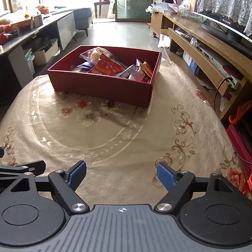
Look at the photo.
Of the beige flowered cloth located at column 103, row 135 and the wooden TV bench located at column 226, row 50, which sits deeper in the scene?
the wooden TV bench
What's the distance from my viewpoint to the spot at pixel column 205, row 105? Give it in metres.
0.347 m
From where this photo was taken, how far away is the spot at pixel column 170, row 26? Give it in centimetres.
107.2 cm
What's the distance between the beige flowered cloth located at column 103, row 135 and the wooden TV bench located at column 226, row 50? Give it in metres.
0.546 m
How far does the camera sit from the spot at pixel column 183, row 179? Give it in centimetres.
8.0 cm
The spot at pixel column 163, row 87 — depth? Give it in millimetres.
383 mm
